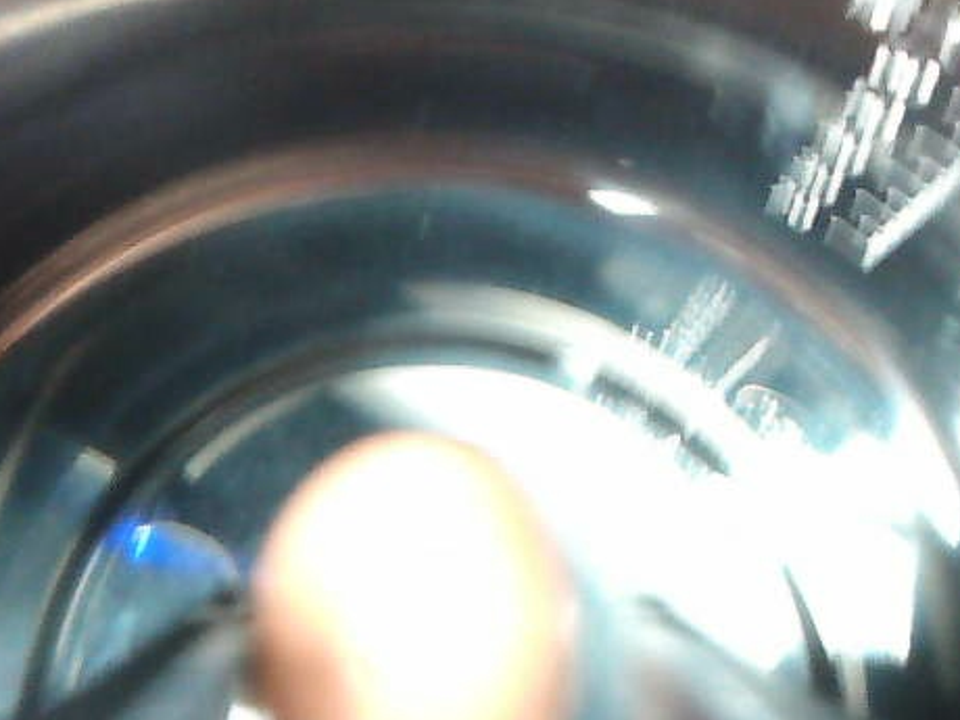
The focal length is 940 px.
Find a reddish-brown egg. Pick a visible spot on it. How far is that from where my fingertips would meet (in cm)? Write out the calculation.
Where the fingertips would meet: pixel (439, 602), depth ≈ 13.4 cm
Reddish-brown egg: pixel (412, 633), depth ≈ 12.2 cm
Forward = object depth − fingertip depth = 12.2 − 13.4 = -1.2 cm
Right of the fingertips ≈ -0.4 cm
Down from the fingertips ≈ 0.2 cm
Distance = √(forward² + right² + down²) = √((-1.2)² + (-0.4)² + 0.2²) = 1.3 cm
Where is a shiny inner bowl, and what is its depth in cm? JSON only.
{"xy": [7, 445], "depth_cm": 17.2}
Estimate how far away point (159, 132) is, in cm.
15.3
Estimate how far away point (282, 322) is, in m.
0.184
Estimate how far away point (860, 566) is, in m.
0.166
